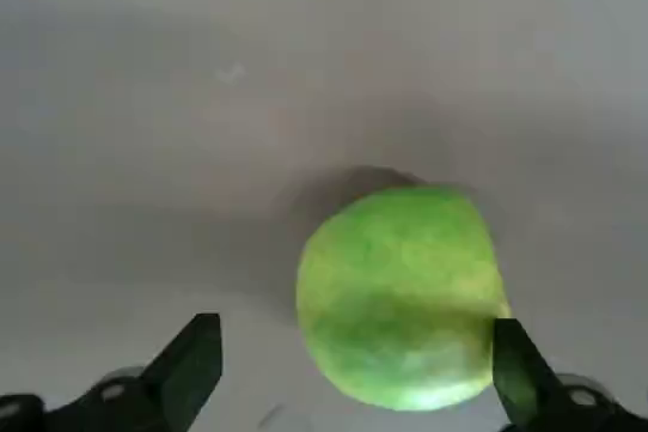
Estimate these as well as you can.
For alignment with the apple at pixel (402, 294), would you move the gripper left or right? Right.
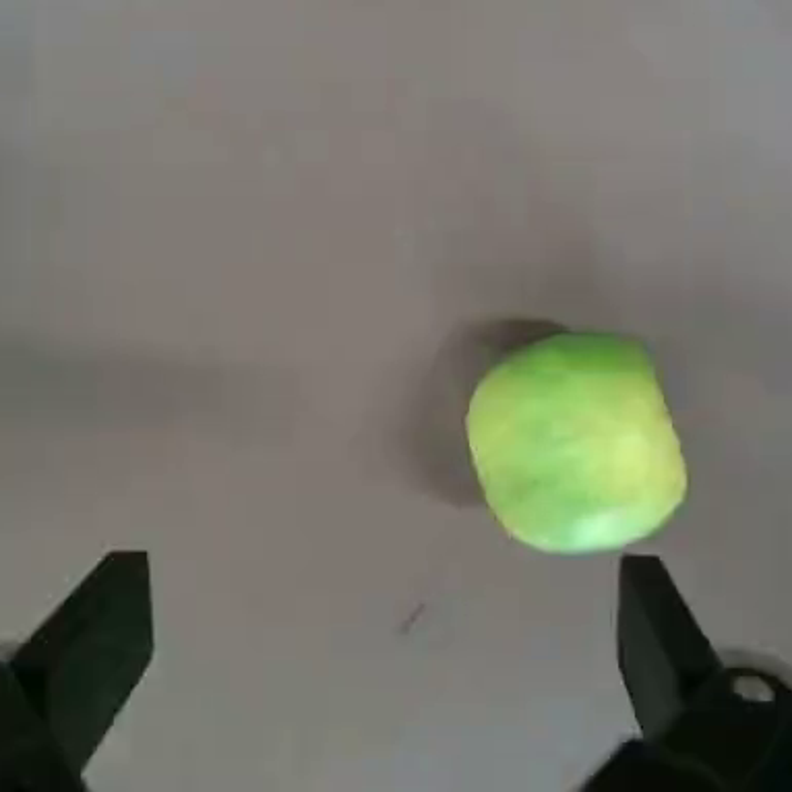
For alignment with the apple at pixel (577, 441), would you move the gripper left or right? Right.
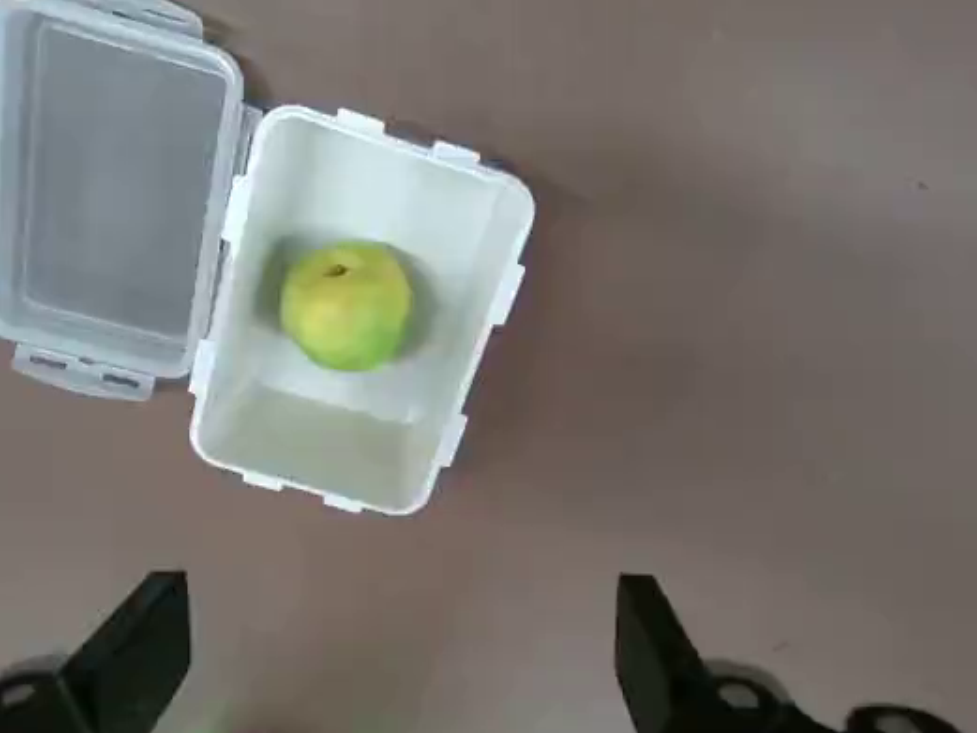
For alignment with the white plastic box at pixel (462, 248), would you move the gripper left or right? Right.
